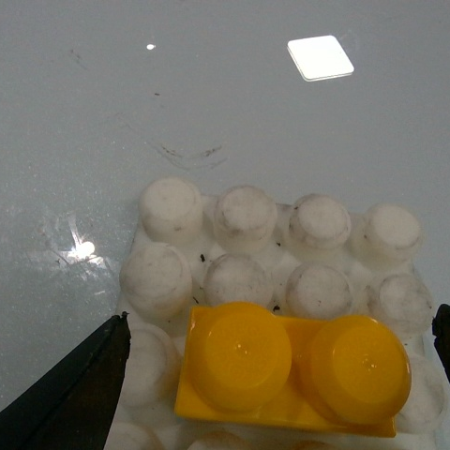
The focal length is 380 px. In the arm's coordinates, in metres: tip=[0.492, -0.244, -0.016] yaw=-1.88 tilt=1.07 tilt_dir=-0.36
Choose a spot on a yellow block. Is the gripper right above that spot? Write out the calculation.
Yellow block: pixel (290, 367)
Spot straight below the gripper: (269, 309)
Offset right in the image ~ 0.005 m
Offset up in the image ~ -0.014 m
Image right, in the arm's axes = (cos(yaw), sin(yaw)) = (cos(-1.88), sin(-1.88)) = (-0.304, -0.953)
Image up, in the arm's axes = (-sin(yaw), cos(yaw)) = (0.953, -0.304)
Move = offset right * image right + offset up * image up = 0.005 * (-0.304, -0.953) + (-0.014) * (0.953, -0.304) = (-0.015, -0.001) m
Goal = tip + move = (0.492, -0.244) + (-0.015, -0.001) = (0.477, -0.245) m
Length of the move = sqrt((-0.015)**2 + (-0.001)**2) = 0.015 m
Lined up (within 0.02 m)? 0.015 < 0.02, so yes
